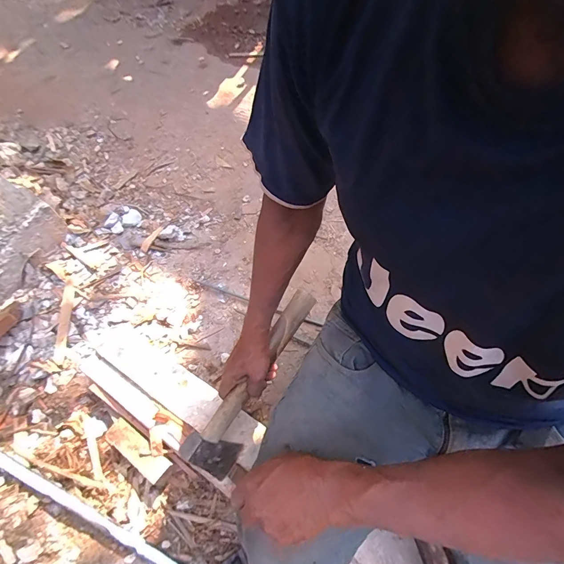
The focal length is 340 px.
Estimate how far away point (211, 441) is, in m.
0.549
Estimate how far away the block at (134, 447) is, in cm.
61.4
